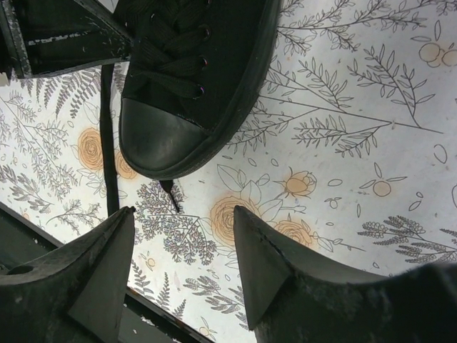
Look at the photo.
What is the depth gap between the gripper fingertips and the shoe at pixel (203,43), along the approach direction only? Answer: The shoe at pixel (203,43): 92 mm.
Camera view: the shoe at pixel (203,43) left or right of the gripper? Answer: right
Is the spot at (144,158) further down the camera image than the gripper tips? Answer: No.
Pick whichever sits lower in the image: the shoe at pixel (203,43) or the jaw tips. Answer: In the image, the jaw tips appear lower than the shoe at pixel (203,43).
